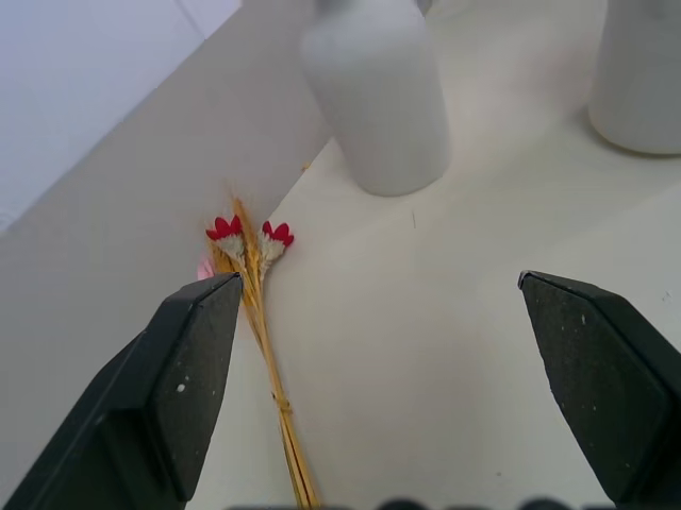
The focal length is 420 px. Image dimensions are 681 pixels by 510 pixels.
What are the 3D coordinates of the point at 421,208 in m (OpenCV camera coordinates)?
(0.052, -0.032, 0.272)

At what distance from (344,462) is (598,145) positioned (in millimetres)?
227

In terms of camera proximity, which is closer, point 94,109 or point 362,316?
point 362,316

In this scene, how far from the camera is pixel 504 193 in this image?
0.825 ft

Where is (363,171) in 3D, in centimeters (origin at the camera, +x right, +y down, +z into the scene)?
(1.5, -5.9, 28.4)

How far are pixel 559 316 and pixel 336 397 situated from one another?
153 mm

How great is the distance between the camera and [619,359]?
2.64 inches

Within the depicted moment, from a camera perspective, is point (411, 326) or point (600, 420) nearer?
point (600, 420)

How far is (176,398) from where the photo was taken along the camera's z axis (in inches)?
2.55

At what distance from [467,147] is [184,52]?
0.53 metres

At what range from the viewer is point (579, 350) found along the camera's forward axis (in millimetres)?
80

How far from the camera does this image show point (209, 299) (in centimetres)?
8.1

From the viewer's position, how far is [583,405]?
0.258 feet

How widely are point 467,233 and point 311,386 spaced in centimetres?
12.5

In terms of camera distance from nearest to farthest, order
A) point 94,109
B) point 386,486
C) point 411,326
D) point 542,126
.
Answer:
point 386,486 → point 411,326 → point 542,126 → point 94,109

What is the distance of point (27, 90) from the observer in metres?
0.50

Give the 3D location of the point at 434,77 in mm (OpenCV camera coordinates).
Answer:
(56, -108, 247)

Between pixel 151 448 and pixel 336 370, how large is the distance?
0.17 m

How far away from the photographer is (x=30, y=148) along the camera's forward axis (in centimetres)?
51.7

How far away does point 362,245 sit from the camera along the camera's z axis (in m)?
0.27

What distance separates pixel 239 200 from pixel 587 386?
28.3 cm

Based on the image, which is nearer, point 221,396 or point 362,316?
point 221,396

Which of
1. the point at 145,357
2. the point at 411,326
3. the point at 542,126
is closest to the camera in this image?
the point at 145,357
